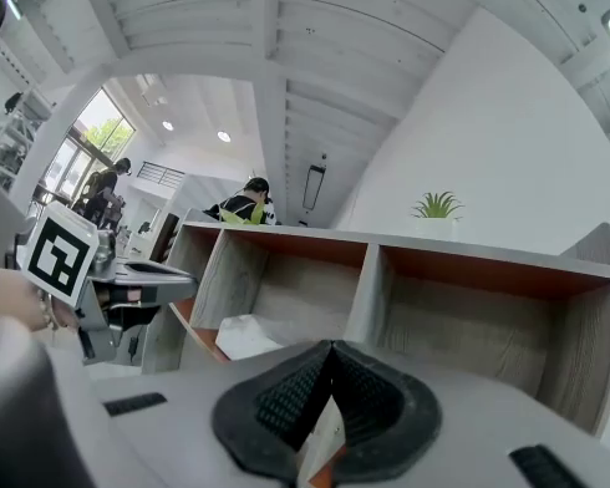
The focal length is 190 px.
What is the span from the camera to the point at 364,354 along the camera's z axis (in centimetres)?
8.4

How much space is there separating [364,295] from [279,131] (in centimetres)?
250.2

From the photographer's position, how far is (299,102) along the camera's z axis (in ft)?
5.756

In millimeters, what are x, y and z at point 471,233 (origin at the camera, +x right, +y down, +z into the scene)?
(416, -32, 364)

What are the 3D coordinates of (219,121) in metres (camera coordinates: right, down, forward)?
(-2.021, -2.783, 3.826)

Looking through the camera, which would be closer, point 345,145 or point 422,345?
point 422,345

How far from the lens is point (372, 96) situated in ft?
3.900

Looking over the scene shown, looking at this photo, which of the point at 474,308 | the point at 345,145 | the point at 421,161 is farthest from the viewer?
the point at 345,145

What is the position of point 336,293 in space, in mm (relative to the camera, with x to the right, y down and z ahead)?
(55, 88, 324)

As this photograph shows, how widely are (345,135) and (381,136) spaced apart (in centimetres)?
41.2

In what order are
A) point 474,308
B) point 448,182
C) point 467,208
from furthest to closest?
point 448,182, point 467,208, point 474,308

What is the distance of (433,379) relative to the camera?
0.054 metres

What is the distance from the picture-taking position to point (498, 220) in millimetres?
287

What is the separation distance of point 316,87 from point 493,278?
2.064m

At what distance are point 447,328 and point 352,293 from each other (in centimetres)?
15.9

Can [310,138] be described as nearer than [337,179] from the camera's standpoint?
Yes

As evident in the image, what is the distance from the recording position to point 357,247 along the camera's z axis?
20.7cm

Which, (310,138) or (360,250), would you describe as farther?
(310,138)

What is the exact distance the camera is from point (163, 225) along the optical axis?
9.227 feet

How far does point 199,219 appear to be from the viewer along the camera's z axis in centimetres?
60.1

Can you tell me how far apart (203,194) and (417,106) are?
387.0 cm

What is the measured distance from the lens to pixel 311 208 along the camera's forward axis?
3.258 m

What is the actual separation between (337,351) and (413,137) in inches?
51.45
